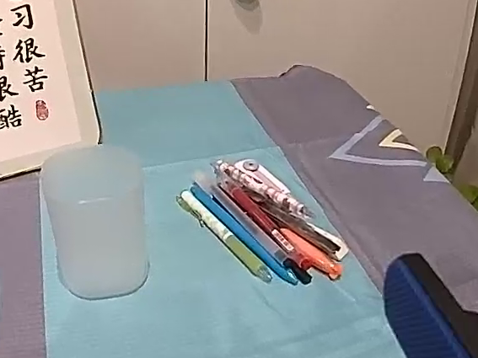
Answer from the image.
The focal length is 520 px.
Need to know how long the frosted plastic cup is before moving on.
It comes to about 11.1 cm.
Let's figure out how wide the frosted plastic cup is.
It's about 6.4 cm across.
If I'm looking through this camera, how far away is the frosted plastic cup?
About 34.6 cm from the camera.
